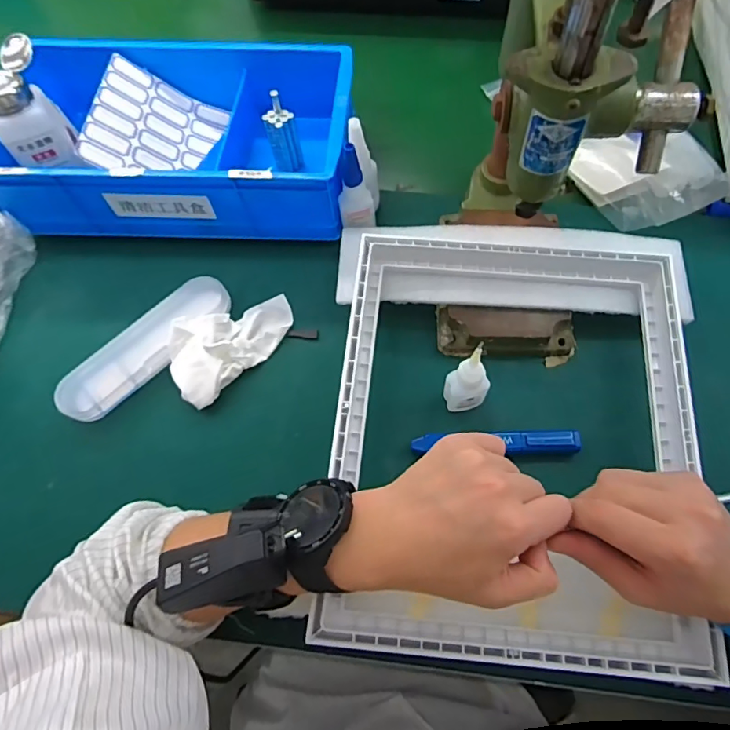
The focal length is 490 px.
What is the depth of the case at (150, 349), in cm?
46.5
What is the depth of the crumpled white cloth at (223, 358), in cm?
46.2
